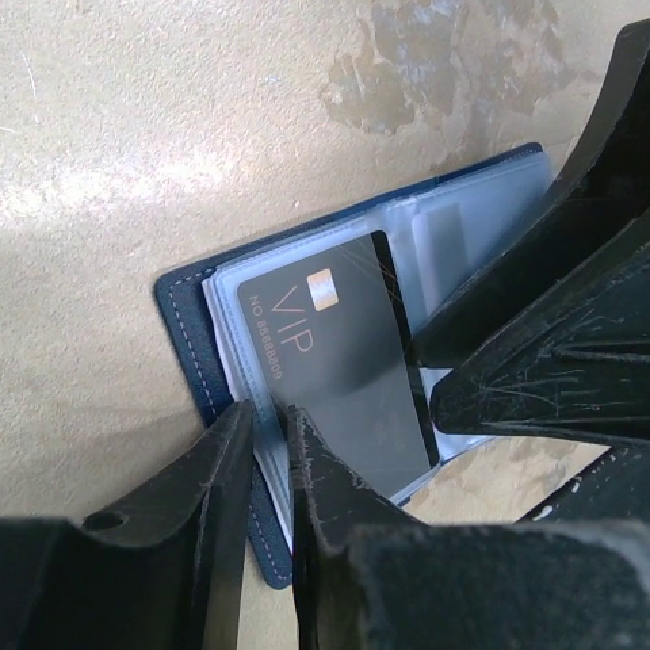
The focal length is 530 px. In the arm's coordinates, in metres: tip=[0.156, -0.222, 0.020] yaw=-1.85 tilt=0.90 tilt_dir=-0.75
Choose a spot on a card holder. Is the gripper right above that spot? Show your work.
Card holder: at (182, 298)
Where the gripper would land: (261, 413)
Gap right in the image ≈ -0.022 m
Gap up in the image ≈ 0.033 m
Image right, in the arm's axes = (cos(yaw), sin(yaw)) = (cos(-1.85), sin(-1.85)) = (-0.276, -0.961)
Image up, in the arm's axes = (-sin(yaw), cos(yaw)) = (0.961, -0.276)
Move = gap right × image right + gap up × image up = -0.022 × (-0.276, -0.961) + 0.033 × (0.961, -0.276) = (0.038, 0.012) m
New position = tip + move = (0.156, -0.222) + (0.038, 0.012) = (0.194, -0.210) m
Length of the move = √(0.038² + 0.012²) = 0.040 m
Lined up (within 0.02 m)? 0.040 ≥ 0.02, so no
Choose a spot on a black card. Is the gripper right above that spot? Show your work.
Black card: at (325, 314)
Where the gripper would land: (261, 413)
Gap right in the image ≈ 0.021 m
Gap up in the image ≈ 0.028 m
Image right, in the arm's axes = (cos(yaw), sin(yaw)) = (cos(-1.85), sin(-1.85)) = (-0.276, -0.961)
Image up, in the arm's axes = (-sin(yaw), cos(yaw)) = (0.961, -0.276)
Move = gap right × image right + gap up × image up = 0.021 × (-0.276, -0.961) + 0.028 × (0.961, -0.276) = (0.021, -0.028) m
New position = tip + move = (0.156, -0.222) + (0.021, -0.028) = (0.177, -0.250) m
Length of the move = √(0.021² + (-0.028)²) = 0.035 m
Lined up (within 0.02 m)? 0.035 ≥ 0.02, so no
